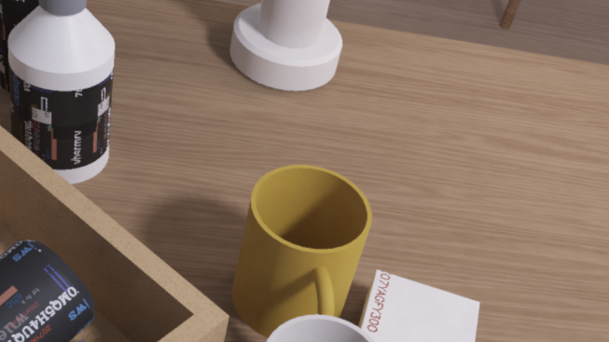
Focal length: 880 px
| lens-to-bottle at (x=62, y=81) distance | 59 centimeters |
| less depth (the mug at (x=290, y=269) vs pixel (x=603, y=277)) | the mug at (x=290, y=269) |
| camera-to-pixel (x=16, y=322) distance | 46 centimeters |
